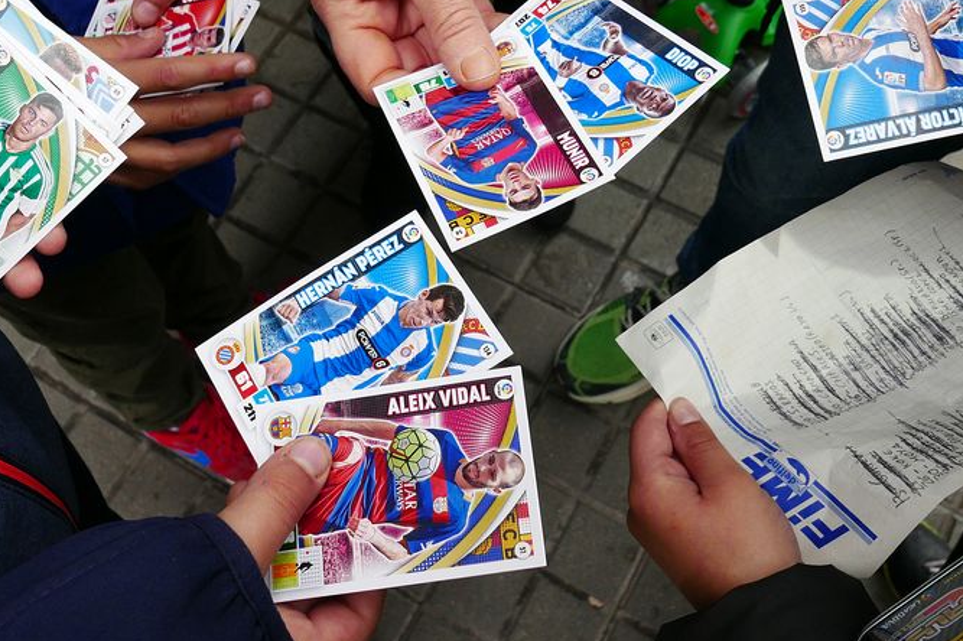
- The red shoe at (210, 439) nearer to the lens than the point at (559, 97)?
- No
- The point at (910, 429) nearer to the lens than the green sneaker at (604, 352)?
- Yes
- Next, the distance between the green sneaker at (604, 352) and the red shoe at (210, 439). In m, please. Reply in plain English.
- A string stretched from the green sneaker at (604, 352) to the red shoe at (210, 439) would measure 0.358 m.
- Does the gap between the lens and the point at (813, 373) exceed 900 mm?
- No
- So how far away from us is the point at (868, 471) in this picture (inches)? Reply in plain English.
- The camera is separated from the point at (868, 471) by 23.3 in.
